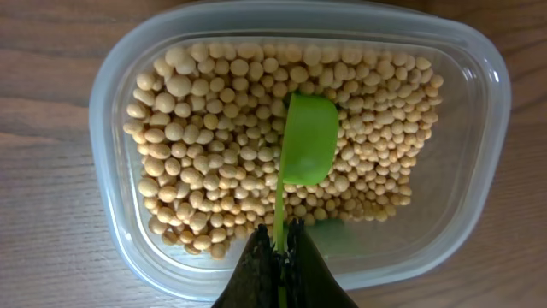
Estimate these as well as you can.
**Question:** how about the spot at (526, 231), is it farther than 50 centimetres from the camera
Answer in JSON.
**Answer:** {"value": false}

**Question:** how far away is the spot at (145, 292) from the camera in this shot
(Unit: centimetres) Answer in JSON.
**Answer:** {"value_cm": 19.8}

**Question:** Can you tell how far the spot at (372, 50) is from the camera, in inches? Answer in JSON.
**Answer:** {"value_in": 4.6}

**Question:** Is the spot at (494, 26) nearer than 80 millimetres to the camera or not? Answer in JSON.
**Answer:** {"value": false}

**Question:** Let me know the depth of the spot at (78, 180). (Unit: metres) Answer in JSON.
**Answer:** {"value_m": 0.166}

